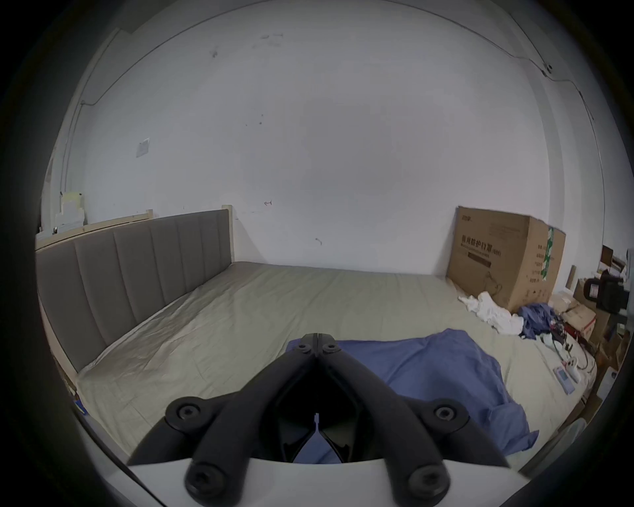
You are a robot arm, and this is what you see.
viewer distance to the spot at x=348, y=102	91.0 cm
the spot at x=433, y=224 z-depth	106.5 cm
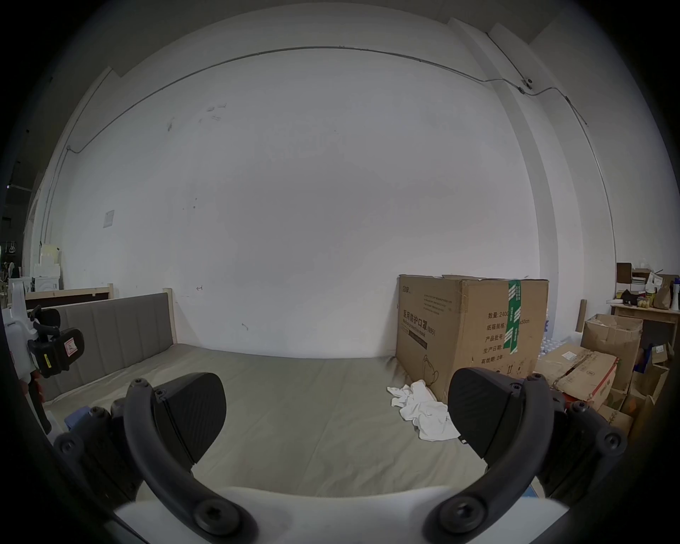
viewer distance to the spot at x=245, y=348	111.6 cm
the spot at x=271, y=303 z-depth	112.5 cm
